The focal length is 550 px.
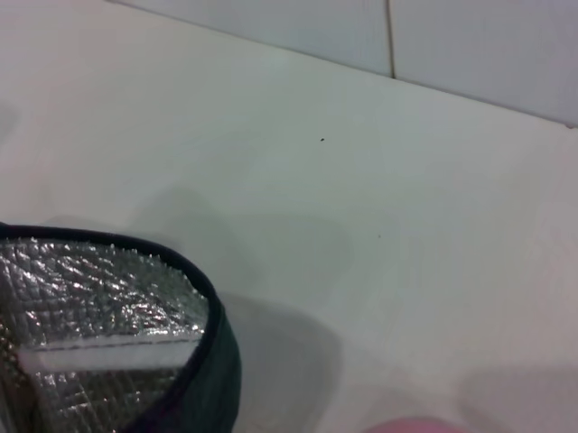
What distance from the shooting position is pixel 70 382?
20.9cm

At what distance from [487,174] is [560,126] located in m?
0.05

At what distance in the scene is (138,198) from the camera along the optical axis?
353 mm

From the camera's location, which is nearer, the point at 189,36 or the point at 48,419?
the point at 48,419

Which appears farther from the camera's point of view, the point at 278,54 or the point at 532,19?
the point at 278,54

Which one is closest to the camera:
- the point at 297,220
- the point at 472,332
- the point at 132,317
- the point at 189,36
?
the point at 132,317

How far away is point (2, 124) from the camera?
0.43 m

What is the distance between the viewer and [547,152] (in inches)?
12.23

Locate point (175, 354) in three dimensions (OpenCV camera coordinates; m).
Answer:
(-0.043, 0.049, 0.200)

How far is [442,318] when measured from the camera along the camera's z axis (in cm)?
26.1

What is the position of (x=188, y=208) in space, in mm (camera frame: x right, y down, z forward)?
(-66, -6, 339)

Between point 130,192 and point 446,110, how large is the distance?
20.9 cm

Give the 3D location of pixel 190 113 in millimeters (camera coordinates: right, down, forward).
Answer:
(-76, -77, 399)

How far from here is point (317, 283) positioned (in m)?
0.29

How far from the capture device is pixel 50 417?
0.21 meters

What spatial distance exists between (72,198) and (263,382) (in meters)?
0.19

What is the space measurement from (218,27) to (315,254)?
24.3cm

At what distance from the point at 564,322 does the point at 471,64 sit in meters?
0.16

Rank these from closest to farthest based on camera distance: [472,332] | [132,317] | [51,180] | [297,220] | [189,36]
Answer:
[132,317]
[472,332]
[297,220]
[51,180]
[189,36]

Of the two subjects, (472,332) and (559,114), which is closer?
(472,332)

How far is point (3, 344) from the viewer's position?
21.0 centimetres

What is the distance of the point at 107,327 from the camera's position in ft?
0.67

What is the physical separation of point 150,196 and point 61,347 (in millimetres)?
157
